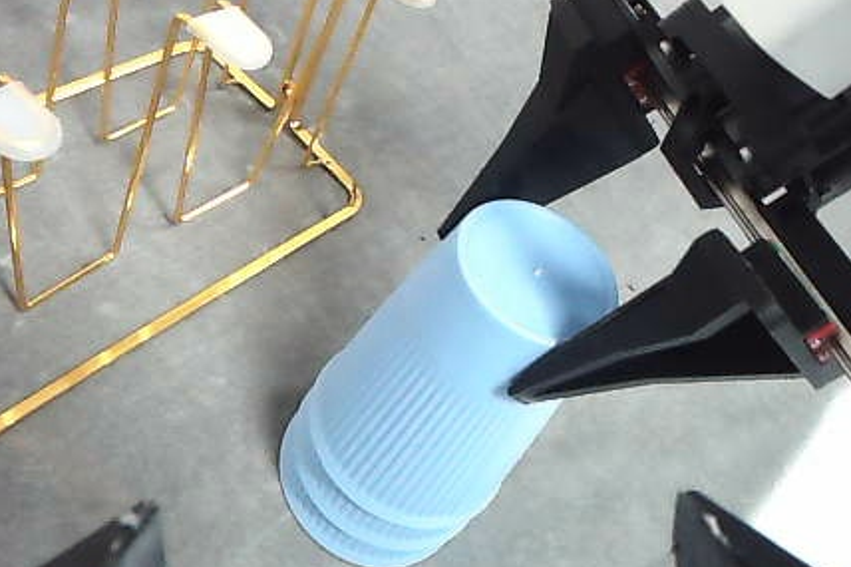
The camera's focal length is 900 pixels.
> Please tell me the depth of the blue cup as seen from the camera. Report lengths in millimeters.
300
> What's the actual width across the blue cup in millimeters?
67
